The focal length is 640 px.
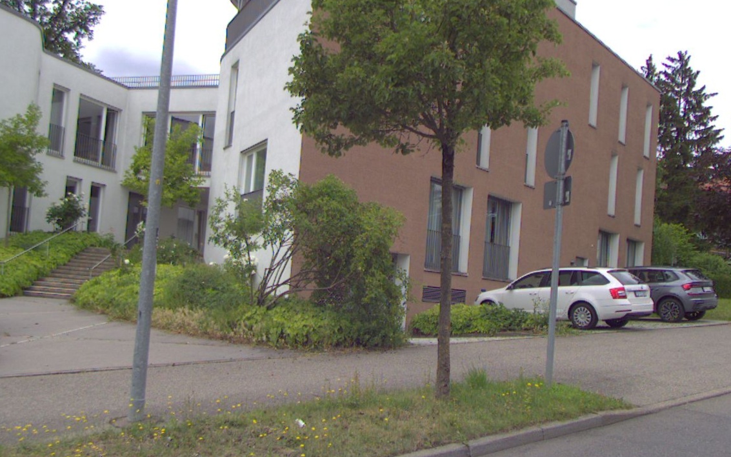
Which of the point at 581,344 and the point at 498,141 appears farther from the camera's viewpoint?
the point at 498,141

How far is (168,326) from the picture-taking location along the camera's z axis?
35.7 ft

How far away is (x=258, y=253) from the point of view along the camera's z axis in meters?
16.0

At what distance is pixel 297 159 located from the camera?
1461cm

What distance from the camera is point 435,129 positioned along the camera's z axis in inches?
241

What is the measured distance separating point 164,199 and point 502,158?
1184 cm

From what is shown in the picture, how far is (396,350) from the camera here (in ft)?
33.8

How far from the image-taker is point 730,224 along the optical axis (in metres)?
25.7

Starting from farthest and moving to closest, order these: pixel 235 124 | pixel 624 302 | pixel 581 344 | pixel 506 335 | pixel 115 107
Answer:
pixel 115 107
pixel 235 124
pixel 624 302
pixel 506 335
pixel 581 344

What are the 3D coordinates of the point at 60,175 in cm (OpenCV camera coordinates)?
(-1183, -197, 2391)

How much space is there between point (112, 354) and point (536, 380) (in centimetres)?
574

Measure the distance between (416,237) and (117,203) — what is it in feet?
49.1

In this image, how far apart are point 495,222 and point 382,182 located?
6854 millimetres

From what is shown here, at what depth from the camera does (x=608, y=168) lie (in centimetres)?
2868

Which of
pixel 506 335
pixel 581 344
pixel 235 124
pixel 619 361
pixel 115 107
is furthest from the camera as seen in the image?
pixel 115 107

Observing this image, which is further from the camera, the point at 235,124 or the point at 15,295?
the point at 235,124

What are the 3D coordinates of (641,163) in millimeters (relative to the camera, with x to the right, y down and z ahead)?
(13060, -2938, 31370)

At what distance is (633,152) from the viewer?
99.8 feet

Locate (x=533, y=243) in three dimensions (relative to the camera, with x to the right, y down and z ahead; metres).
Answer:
(5.98, 0.51, 23.24)

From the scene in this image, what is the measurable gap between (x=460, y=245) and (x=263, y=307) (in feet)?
33.3

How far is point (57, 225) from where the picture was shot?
2185cm

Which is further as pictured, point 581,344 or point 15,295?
point 15,295

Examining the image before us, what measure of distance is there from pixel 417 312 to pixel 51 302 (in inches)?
367
